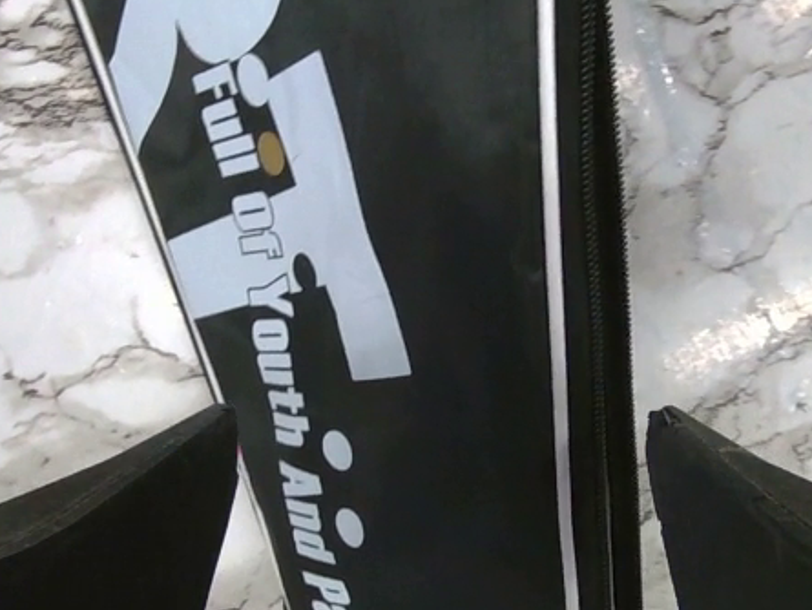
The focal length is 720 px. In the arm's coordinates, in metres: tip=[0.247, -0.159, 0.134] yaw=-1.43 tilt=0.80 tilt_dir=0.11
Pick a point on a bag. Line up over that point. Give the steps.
Bag: pixel (415, 285)
Spot straight below the gripper: (444, 404)
Gap right in the image ~ -0.006 m
Gap up in the image ~ 0.027 m
Image right, in the arm's axes = (cos(yaw), sin(yaw)) = (cos(-1.43), sin(-1.43)) = (0.140, -0.990)
Image up, in the arm's axes = (-sin(yaw), cos(yaw)) = (0.990, 0.140)
Move = gap right * image right + gap up * image up = -0.006 * (0.140, -0.990) + 0.027 * (0.990, 0.140) = (0.026, 0.010) m
Goal = tip + move = (0.247, -0.159) + (0.026, 0.010) = (0.273, -0.149) m
Length of the move = sqrt(0.026**2 + 0.010**2) = 0.028 m
Already lined up (within 0.02 m)? 0.028 >= 0.02, so no
